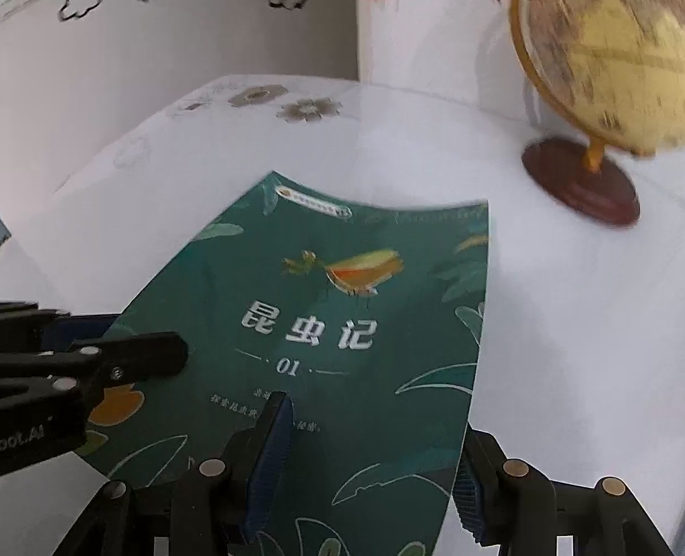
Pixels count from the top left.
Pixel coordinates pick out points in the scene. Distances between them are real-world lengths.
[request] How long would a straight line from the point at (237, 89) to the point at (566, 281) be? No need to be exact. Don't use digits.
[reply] Fifty-one centimetres
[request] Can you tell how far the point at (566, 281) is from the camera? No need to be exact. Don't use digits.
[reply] Twenty centimetres
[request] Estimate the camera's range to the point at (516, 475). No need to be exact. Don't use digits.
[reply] Six centimetres
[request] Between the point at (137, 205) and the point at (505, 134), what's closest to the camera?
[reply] The point at (137, 205)
